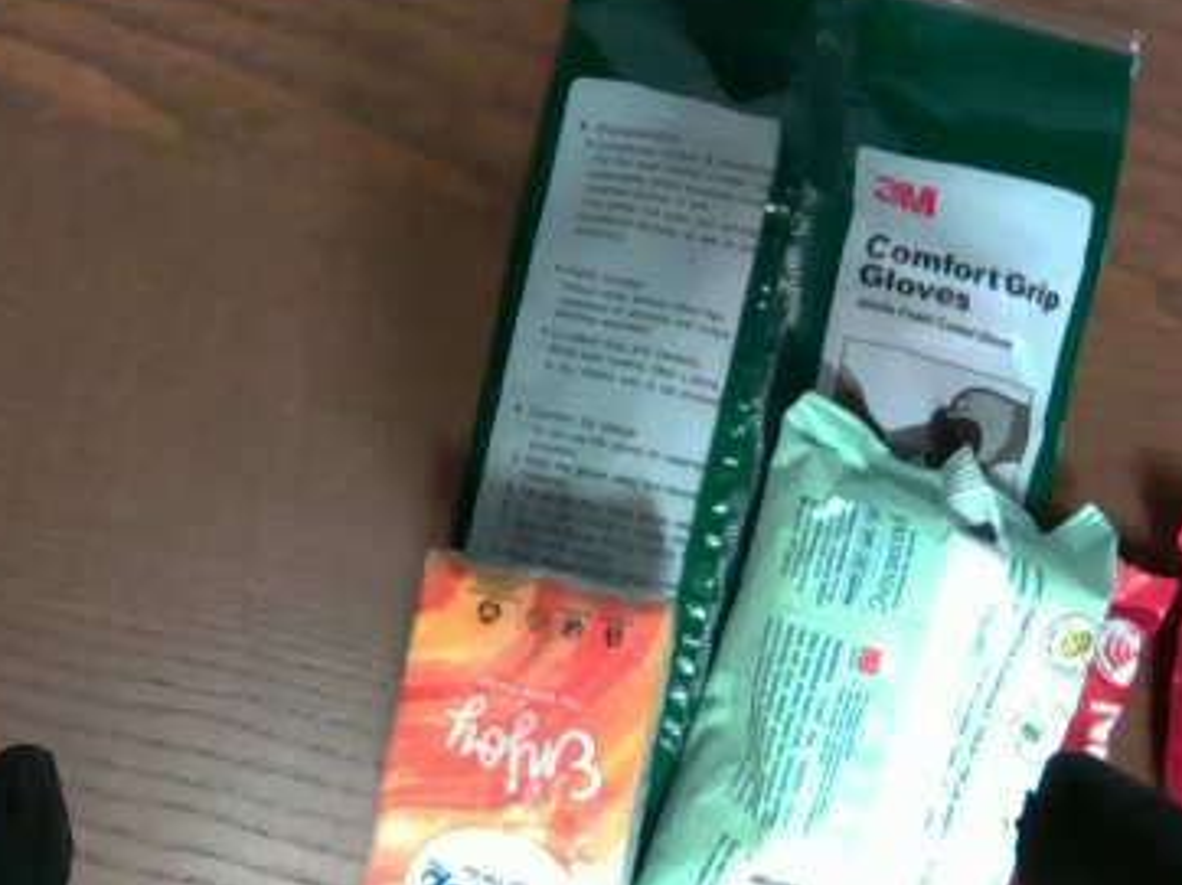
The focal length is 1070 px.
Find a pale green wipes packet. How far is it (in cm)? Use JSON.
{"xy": [915, 612], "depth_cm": 21.1}
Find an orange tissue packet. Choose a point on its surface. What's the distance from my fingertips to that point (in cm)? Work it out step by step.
Where the fingertips would meet: pixel (526, 811), depth ≈ 9.5 cm
Orange tissue packet: pixel (540, 648), depth ≈ 20.3 cm
Ahead = object depth - fingertip depth = 20.3 - 9.5 = 10.8 cm
Right of the fingertips ≈ 0.2 cm
Down from the fingertips ≈ 0.7 cm
Distance = √(ahead² + right² + down²) = √(10.8² + 0.2² + 0.7²) = 10.8 cm
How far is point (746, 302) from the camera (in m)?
0.240
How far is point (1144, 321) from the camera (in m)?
0.257
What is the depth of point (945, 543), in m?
0.213
